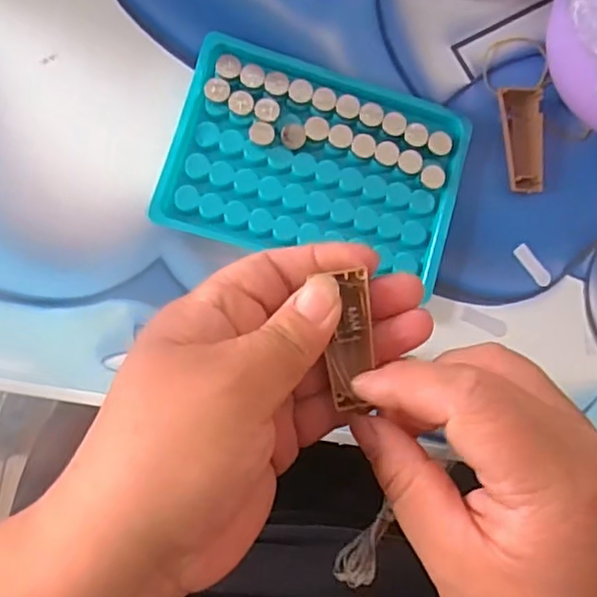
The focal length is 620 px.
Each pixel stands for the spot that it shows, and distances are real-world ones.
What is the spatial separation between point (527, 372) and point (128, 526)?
0.472ft

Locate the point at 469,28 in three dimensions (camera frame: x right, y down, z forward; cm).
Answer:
(8.6, -13.5, 30.9)

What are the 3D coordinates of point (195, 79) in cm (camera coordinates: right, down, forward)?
(-4.7, -10.0, 28.2)

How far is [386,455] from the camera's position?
8.33 inches

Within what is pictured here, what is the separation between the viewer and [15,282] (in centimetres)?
27.1

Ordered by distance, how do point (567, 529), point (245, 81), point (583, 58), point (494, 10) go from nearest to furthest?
point (567, 529) < point (583, 58) < point (245, 81) < point (494, 10)

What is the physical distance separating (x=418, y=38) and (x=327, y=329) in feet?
0.57

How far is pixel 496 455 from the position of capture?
0.576 ft

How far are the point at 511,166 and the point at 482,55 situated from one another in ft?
0.20

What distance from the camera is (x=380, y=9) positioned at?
0.997 ft

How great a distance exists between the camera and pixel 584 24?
246 mm

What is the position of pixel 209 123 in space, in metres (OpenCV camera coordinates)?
(-0.041, -0.080, 0.284)

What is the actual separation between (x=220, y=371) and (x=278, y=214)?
0.12 metres

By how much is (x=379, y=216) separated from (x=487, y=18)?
0.12 m

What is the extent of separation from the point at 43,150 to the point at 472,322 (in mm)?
212

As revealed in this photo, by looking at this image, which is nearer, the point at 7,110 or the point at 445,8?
the point at 7,110

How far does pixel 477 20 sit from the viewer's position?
310 millimetres

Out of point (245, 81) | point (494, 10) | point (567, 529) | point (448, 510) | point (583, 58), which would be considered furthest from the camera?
point (494, 10)

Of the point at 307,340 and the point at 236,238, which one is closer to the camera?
the point at 307,340

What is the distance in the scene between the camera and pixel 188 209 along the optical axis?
278mm

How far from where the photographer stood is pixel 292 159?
28.6cm

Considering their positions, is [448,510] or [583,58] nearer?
[448,510]

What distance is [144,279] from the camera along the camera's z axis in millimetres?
279
